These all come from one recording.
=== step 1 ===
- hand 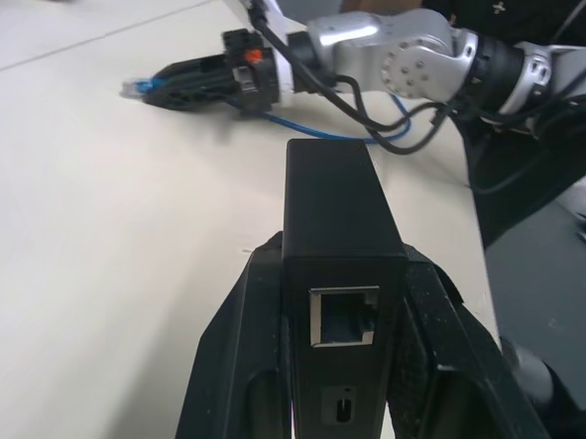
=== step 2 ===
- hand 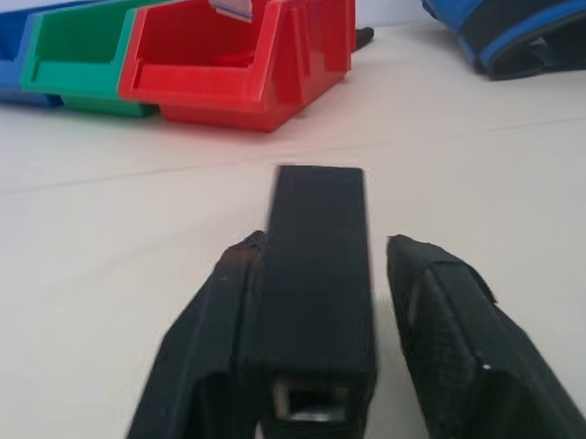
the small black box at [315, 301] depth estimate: 6.3cm.
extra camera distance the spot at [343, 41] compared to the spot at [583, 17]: 6.5cm.
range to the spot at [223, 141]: 26.3cm.
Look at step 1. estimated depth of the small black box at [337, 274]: 6.6cm.
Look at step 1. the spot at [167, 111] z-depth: 31.0cm.
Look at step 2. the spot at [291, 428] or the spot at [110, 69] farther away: The spot at [110, 69].
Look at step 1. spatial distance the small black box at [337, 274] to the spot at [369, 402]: 3.0cm.
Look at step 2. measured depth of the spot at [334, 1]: 28.9cm.
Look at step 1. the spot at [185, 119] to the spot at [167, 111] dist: 1.6cm.
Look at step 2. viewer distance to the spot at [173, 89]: 26.4cm.
